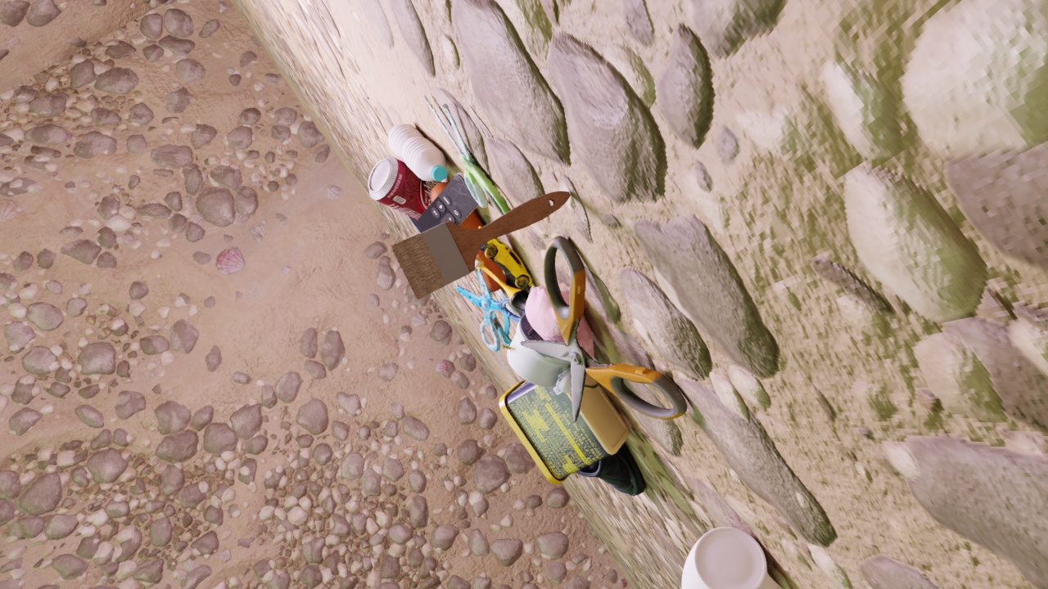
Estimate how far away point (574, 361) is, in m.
0.71
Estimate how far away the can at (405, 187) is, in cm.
103.8
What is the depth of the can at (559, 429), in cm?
96.1
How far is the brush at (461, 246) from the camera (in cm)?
57.6
